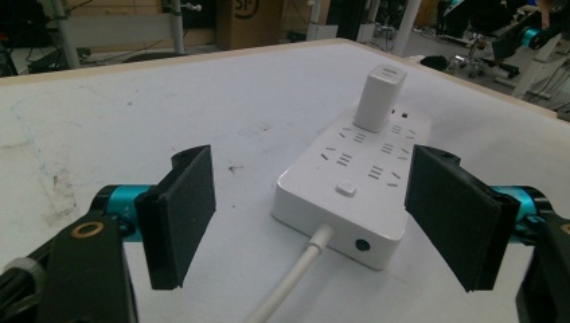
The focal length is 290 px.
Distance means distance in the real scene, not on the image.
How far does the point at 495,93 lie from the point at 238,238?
1.868ft

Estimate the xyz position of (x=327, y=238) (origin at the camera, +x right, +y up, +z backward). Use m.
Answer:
(0.026, -0.048, -0.181)

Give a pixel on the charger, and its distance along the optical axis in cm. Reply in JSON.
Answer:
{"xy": [379, 98], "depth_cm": 25.7}

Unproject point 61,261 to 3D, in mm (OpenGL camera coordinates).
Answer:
(-42, -19, -55)

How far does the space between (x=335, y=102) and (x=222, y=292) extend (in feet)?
0.96

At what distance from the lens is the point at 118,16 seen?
1.55m

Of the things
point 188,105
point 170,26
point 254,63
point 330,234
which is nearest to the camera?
point 330,234

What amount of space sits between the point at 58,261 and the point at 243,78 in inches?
15.25

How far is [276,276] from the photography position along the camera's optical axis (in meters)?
0.17

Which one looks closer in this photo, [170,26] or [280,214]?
[280,214]

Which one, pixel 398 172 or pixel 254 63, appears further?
pixel 254 63

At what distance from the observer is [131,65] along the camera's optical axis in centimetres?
40.1

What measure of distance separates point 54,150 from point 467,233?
0.945 feet

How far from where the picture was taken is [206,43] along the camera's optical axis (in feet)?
8.94

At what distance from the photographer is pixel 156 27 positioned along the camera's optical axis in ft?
5.62

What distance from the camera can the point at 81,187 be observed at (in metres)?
0.21

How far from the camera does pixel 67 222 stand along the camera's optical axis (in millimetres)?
183

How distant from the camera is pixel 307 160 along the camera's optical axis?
0.723ft
